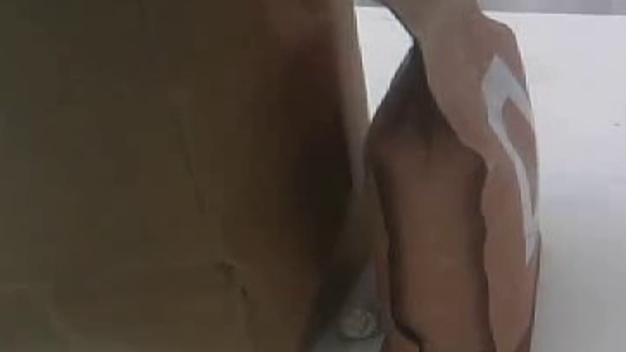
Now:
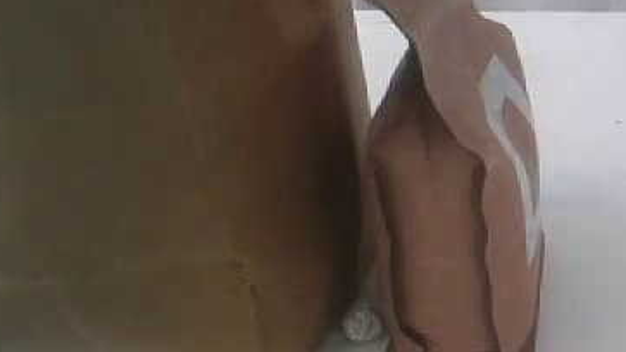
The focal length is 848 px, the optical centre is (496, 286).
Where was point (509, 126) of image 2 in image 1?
[510, 127]
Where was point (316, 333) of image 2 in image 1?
[307, 336]
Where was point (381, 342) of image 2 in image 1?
[376, 340]
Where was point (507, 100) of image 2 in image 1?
[509, 101]
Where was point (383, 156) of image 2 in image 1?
[384, 153]
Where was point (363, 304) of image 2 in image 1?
[357, 303]
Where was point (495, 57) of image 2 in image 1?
[497, 57]
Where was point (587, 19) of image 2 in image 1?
[588, 22]
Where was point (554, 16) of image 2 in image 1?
[555, 18]
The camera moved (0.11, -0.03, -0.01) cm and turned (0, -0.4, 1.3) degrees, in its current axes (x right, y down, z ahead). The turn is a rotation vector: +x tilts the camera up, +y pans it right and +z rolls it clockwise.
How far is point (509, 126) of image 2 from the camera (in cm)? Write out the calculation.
In image 1: (510, 127)
Lens distortion: small
Corrected for the turn = (510, 127) rotated by (0, 0.4, -1.3) degrees = (512, 127)
Shift in x = 512 - 509 = 3 px, too small to triangulate
Depth ≈ 31.4 cm
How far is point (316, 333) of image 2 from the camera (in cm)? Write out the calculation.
In image 1: (307, 336)
Lens distortion: small
Corrected for the turn = (307, 336) rotated by (0, 0.4, -1.3) degrees = (314, 340)
Shift in y = 340 - 333 = 7 px, too small to triangulate
Depth ≈ 39.7 cm
